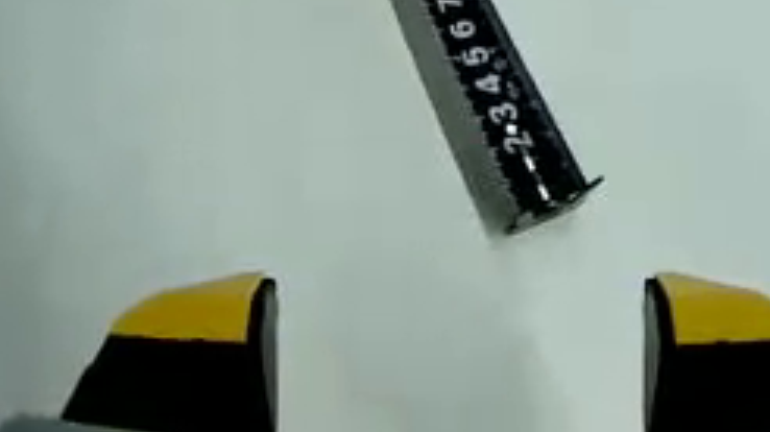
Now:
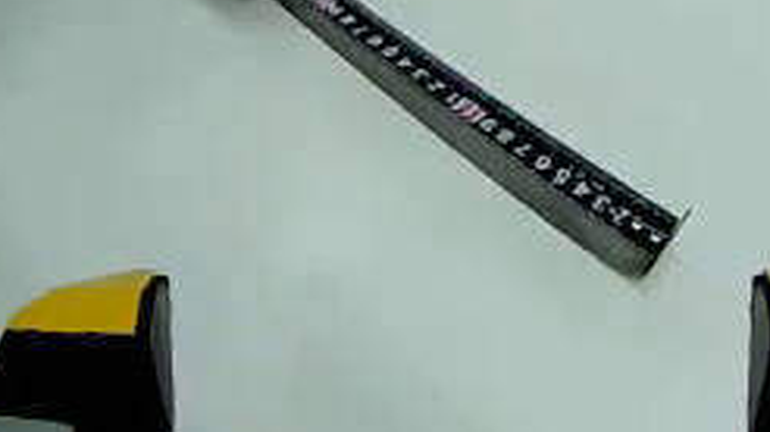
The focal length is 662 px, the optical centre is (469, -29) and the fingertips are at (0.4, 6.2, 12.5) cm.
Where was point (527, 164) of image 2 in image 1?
[441, 27]
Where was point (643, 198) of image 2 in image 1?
[557, 133]
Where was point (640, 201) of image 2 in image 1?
[552, 135]
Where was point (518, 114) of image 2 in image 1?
out of view
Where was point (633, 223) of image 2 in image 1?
[528, 161]
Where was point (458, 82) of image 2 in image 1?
out of view
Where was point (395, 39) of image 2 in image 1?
out of view
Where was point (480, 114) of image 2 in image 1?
out of view
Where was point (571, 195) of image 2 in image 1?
[471, 89]
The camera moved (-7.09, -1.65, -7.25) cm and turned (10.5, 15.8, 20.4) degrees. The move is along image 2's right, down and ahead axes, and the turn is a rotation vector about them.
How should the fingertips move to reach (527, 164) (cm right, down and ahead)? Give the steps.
In image 1: (441, 27)
Lens distortion: small
With the camera's turn undone = (441, 27) rotated by (-10.5, -15.8, -20.4) degrees = (297, 197)
Shift in x = 297 − 527 = -230 px
Pixels from centre = 297 − 469 = -172 px
Depth = (focal length × move right − pixels from centre × move ahead) ÷ shift = (662 × (-7.09) − (-172) × (-7.25)) ÷ (-230) = (-4693.58 − 1247) ÷ (-230) = -5940.58 ÷ (-230) = 25.8 cm
Right of the camera ≈ 2.3 cm
Down from the camera ≈ 7.8 cm
Offset = (right, down, depth) − fingertips = (2.3, 7.8, 25.8) − (0.4, 6.2, 12.5) = (1.9, 1.6, 13.3) cm
Would the fingertips close on that exact spot? no
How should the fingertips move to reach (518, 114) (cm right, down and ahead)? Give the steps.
In image 1: out of view, so can't triangulate
Estimated depth ≈ 27.4 cm
Right of the camera = (x − centre x) × depth ÷ focal length = (518 − 469) × 27.4 ÷ 662 = 2.0 cm
Down from the camera = (y − centre y) × depth ÷ focal length = (114 − (-29)) × 27.4 ÷ 662 = 5.9 cm
Offset = (right, down, depth) − fingertips = (2.0, 5.9, 27.4) − (0.4, 6.2, 12.5) = (1.6, -0.3, 14.9) cm
Would the fingertips close on that exact spot? no
